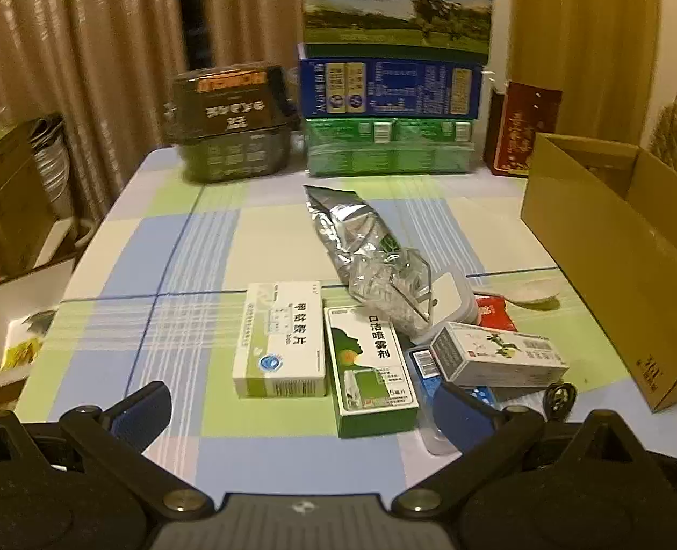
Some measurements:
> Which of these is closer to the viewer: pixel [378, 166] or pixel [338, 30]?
Closer: pixel [338, 30]
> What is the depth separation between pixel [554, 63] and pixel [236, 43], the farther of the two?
I'd say 22.1in.
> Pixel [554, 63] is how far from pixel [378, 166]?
It comes to 20.4in.
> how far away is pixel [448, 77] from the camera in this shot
Depth: 20.3in.
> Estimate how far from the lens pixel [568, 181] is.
I'd estimate 15.3in.
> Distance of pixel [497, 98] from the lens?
The camera is 22.1in from pixel [497, 98].
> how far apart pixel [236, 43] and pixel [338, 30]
My estimate is 39.9in.
